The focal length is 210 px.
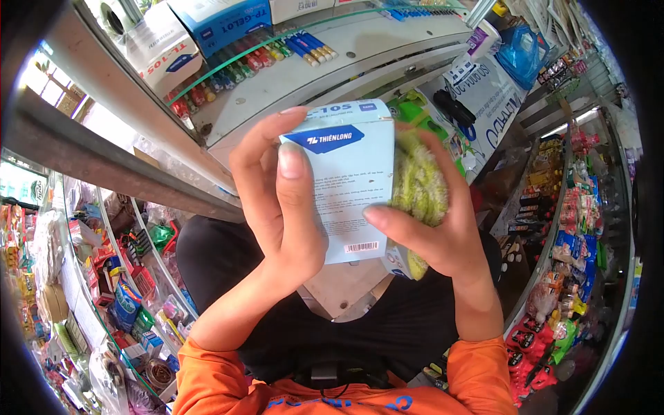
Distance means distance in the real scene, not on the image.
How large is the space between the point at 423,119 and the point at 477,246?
26.5 cm

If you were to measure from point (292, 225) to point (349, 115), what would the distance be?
0.245 feet

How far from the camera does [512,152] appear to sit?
1.310 metres

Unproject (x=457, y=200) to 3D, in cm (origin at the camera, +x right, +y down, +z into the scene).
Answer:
(10.2, -0.6, 14.1)

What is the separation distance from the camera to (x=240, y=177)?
0.390ft

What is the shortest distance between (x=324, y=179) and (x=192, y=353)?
0.294 meters

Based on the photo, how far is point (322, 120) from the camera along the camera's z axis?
109mm

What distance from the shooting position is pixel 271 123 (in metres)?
0.103

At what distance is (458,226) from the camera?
0.143 metres

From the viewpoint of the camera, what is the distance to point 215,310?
0.223 m

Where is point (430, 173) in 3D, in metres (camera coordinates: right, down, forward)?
(0.072, -0.024, 0.130)

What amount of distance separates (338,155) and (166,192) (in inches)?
4.96

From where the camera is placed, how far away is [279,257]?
0.151 m

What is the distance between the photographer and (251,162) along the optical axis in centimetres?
11.4

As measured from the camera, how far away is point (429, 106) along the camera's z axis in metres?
0.345

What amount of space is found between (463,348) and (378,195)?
0.314 metres

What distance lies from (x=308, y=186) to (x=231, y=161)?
4.8cm

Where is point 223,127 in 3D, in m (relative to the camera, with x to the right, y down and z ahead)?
(-0.086, -0.069, 0.159)
